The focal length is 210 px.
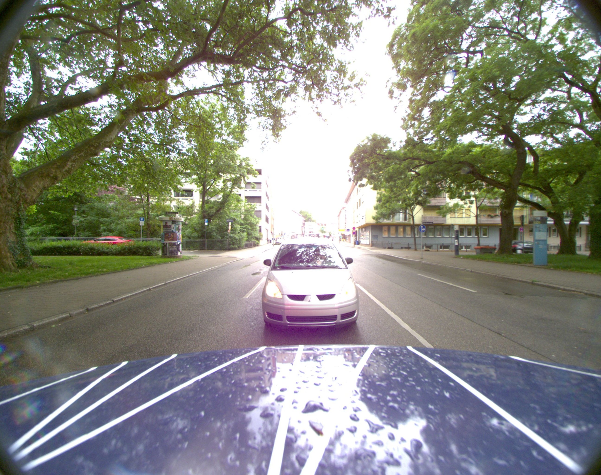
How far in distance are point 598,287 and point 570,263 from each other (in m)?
5.34

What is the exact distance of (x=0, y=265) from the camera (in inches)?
264

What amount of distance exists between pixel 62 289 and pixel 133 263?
5053 millimetres

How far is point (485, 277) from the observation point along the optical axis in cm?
938

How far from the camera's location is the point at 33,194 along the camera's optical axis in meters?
7.62

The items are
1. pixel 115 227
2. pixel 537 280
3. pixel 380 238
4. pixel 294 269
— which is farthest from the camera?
pixel 380 238

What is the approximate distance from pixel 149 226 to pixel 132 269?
20.5m

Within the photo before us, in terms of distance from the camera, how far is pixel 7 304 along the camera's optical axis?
5.06 meters

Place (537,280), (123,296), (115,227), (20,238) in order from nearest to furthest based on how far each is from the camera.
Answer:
(123,296) < (20,238) < (537,280) < (115,227)

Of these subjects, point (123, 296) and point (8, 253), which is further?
point (8, 253)

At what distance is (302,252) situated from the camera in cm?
479

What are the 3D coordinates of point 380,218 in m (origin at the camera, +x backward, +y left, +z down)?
(-28.84, -10.75, -2.87)

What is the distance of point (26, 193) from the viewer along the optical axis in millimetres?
7438

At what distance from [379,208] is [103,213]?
33.8 metres

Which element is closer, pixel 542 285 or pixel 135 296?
pixel 135 296

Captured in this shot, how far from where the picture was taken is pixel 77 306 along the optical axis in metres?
5.17

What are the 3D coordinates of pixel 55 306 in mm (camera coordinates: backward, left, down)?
(-5139, 5994, 1617)

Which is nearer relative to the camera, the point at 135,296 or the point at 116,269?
the point at 135,296

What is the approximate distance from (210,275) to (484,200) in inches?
1352

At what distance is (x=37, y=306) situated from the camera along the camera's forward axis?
5.10 metres

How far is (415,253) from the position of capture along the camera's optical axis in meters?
22.5

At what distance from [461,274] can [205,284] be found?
37.4 ft

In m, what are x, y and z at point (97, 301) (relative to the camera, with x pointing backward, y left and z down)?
(-5.50, 5.32, 1.61)
